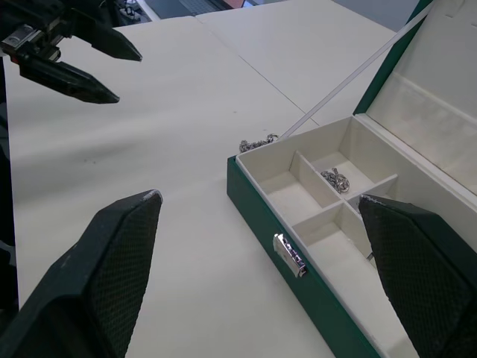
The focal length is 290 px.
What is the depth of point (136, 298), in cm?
7.8
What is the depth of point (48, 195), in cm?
32.1
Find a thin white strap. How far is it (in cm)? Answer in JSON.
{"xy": [421, 15], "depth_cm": 27.2}
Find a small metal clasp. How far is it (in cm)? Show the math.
Position in the image: (282, 246)
Edge pixels: (274, 237), (304, 274)
Size in the image = sqrt((304 - 274)**2 + (274 - 237)**2) = 48 px
True size ~ 3.6 cm
Depth = focal length * true size / size in the image = 290 * 3.6 / 48 = 21.8 cm
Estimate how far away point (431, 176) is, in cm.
28.3
